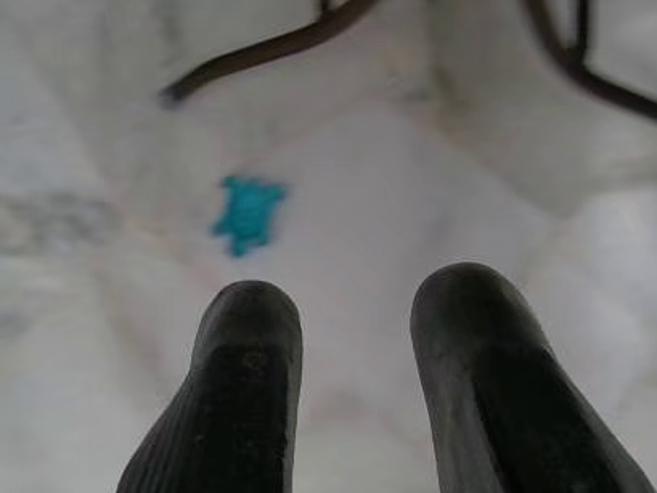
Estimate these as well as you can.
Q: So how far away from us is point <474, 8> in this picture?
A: 32.3 inches.
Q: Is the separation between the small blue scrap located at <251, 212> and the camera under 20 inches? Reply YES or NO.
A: NO.
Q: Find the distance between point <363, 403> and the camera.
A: 26.1 inches.
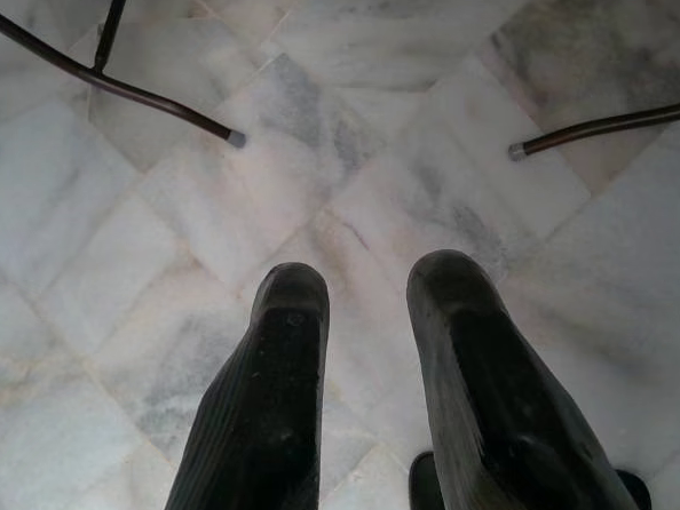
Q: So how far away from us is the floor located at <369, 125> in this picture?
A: 30.9 inches.
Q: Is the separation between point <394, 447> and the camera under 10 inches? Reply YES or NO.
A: NO.
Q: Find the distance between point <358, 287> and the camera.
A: 28.1 inches.
